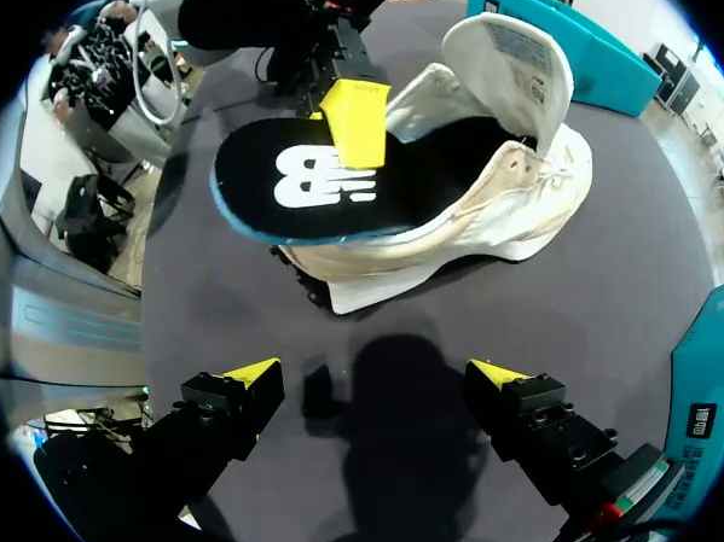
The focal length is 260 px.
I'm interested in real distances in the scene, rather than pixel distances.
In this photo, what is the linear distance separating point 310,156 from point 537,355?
0.21 meters

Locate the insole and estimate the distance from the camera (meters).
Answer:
[297,187], 0.087 meters

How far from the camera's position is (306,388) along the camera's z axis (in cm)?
18.1

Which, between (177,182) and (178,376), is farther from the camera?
(177,182)

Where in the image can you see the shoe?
(503, 197)

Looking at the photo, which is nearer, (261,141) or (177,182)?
(261,141)

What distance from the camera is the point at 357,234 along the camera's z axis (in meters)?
0.10

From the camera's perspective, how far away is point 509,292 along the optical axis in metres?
0.18

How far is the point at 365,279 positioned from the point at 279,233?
0.275ft

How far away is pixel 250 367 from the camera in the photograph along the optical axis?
92mm

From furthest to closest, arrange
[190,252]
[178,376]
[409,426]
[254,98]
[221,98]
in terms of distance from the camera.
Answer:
[221,98] > [254,98] > [190,252] > [178,376] > [409,426]

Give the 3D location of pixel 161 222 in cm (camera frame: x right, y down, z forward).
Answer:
(-26.8, -6.4, 25.7)

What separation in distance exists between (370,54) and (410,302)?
387mm

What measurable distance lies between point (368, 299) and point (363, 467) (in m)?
0.14

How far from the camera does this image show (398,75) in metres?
0.27

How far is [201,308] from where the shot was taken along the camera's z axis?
21.3 cm

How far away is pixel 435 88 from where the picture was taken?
118mm

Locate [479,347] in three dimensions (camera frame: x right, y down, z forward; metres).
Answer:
(0.088, 0.058, 0.172)

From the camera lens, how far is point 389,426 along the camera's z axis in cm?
16.5
